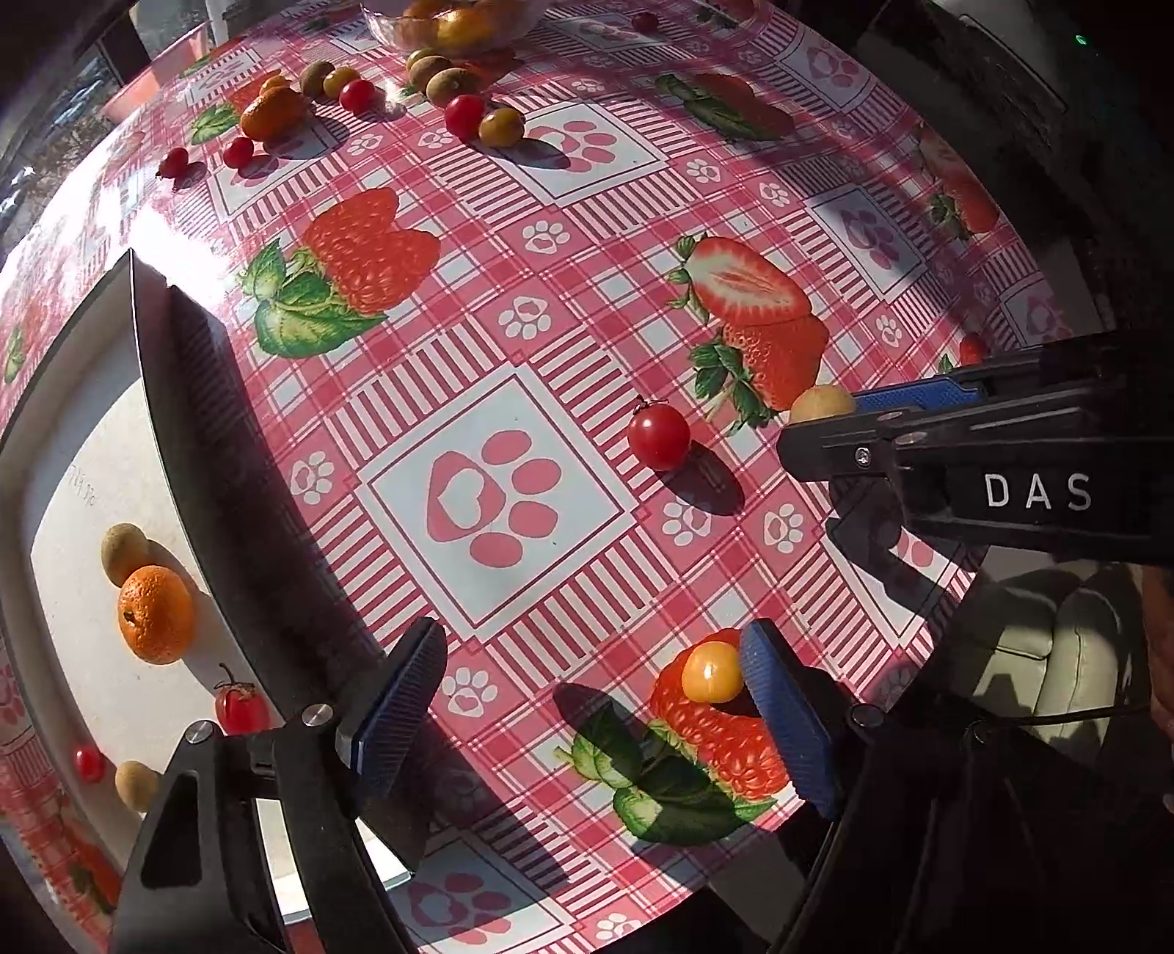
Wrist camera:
- Would a 0.36 inches slot accommodate the red cherry tomato at (658, 432) widthwise?
Options: No | Yes
- No
- What's the depth to the red cherry tomato at (658, 432)?
Options: 6 inches | 21 inches | 11 inches
- 6 inches
- How far off is the small yellow-orange tomato at (711, 677) from whoever took this picture?
Options: 10 inches | 6 inches | 3 inches | 2 inches
- 6 inches
